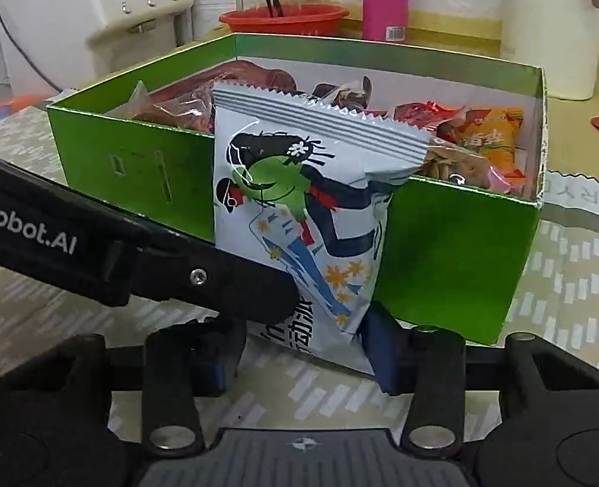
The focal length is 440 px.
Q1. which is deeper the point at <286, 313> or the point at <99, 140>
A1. The point at <99, 140>

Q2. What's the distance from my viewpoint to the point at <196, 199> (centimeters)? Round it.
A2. 21 centimetres

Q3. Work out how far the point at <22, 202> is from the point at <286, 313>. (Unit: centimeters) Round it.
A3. 8 centimetres

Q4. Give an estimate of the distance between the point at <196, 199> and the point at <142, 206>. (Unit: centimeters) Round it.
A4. 5 centimetres

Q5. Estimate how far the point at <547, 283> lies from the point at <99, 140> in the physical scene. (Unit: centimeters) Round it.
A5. 25 centimetres

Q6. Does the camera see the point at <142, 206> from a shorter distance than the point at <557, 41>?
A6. Yes

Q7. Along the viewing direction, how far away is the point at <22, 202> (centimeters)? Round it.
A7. 7 centimetres

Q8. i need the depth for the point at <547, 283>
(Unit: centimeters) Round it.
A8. 20 centimetres

